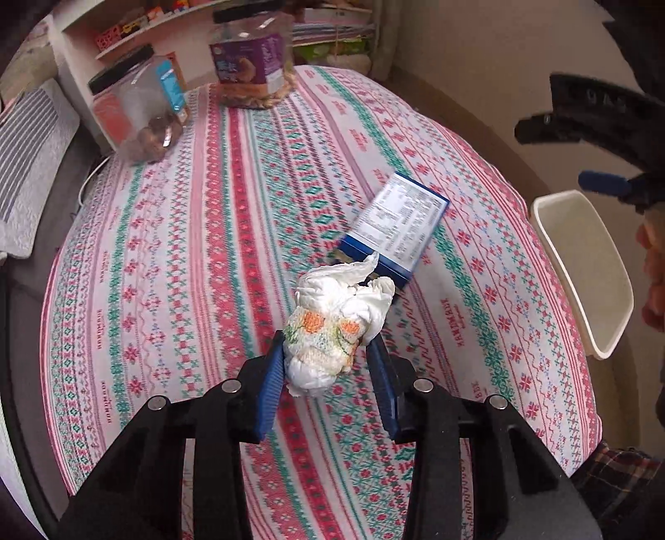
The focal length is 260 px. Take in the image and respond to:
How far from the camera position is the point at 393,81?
0.800 meters

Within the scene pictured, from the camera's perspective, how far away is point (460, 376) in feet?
0.528

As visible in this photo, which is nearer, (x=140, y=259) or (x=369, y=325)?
(x=369, y=325)

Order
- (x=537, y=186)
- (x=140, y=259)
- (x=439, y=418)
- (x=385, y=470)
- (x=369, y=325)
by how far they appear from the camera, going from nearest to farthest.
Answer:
(x=439, y=418) → (x=369, y=325) → (x=385, y=470) → (x=140, y=259) → (x=537, y=186)

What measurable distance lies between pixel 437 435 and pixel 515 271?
210mm

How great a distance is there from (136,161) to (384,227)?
340 mm

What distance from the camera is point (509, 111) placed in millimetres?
476

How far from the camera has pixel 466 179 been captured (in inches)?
9.39

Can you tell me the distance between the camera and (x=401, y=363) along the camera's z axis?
0.090 meters

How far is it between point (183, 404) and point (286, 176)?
0.220 metres

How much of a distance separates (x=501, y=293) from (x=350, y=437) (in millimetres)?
171

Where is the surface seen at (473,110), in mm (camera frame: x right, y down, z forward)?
(463, -522, 588)

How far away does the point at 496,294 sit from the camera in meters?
0.187

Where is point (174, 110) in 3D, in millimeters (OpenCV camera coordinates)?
(-201, -216, 240)

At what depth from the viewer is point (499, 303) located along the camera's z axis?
0.184 meters

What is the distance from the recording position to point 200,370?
0.164 metres

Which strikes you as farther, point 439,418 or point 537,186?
point 537,186
